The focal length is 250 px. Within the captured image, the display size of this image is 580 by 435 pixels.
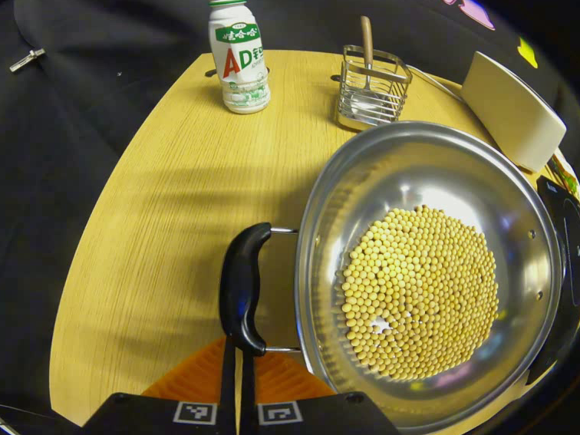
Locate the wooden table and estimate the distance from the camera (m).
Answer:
(161, 253), 0.180 m

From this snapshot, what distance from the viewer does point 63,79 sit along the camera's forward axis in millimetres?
300

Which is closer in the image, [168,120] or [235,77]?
[235,77]

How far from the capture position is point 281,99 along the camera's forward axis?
30.5cm

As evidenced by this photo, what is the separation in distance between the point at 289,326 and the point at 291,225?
0.304 ft

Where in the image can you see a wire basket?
(370,88)

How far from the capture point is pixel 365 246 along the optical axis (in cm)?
19.6

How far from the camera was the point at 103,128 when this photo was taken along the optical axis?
47.3 cm

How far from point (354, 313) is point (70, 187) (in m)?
0.650

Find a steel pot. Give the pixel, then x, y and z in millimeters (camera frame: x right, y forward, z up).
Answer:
(430,169), at (139, 207, 53)

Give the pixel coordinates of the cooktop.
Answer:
[572, 253]

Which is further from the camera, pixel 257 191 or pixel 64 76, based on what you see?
pixel 64 76

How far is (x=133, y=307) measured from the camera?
153 mm

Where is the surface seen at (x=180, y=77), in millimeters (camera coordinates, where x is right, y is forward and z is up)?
(-177, 341, 292)

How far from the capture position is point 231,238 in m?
0.193

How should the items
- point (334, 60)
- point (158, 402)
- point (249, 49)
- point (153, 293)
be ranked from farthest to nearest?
point (334, 60) > point (249, 49) > point (153, 293) > point (158, 402)

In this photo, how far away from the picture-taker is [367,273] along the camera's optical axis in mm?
185

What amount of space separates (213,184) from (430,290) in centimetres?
22.6

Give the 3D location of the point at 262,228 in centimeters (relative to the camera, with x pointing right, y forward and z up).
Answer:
(-1.6, 14.0, -0.7)

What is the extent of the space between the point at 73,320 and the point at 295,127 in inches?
12.89

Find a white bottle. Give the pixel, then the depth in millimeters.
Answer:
[238,54], 197 millimeters

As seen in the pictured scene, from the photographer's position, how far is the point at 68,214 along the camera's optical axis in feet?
1.375
